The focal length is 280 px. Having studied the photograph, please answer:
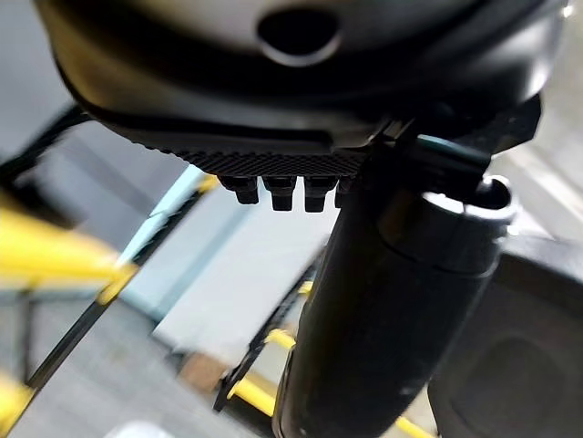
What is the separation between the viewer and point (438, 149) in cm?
5.2

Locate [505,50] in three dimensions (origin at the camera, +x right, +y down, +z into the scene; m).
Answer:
(0.032, -0.029, 0.044)

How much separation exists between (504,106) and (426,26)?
2.2cm

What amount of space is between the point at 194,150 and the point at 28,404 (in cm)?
93.1

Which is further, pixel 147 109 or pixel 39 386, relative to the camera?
pixel 39 386

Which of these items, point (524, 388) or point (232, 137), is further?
point (524, 388)

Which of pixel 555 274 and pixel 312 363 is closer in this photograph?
pixel 312 363

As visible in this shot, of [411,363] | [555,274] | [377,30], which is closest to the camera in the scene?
[377,30]

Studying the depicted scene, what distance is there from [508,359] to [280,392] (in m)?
0.150

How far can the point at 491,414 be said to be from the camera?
171 mm

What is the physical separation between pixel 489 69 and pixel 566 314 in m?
0.172

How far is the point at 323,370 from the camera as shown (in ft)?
0.232

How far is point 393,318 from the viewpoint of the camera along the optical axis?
60mm

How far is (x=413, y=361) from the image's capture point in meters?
0.064

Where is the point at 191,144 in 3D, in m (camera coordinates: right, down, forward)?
(-0.025, -0.019, 0.062)

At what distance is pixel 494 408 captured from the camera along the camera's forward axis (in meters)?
0.170

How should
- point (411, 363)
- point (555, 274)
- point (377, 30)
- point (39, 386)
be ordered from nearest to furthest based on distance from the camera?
point (377, 30) < point (411, 363) < point (555, 274) < point (39, 386)

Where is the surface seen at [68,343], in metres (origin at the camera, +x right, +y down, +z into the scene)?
(-0.566, 0.272, 0.661)

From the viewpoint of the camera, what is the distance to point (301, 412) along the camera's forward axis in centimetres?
8.0

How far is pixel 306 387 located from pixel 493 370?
15.5 centimetres

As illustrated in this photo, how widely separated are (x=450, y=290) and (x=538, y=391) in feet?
0.548

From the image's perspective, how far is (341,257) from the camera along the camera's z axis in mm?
62

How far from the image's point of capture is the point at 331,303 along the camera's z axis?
0.066 metres
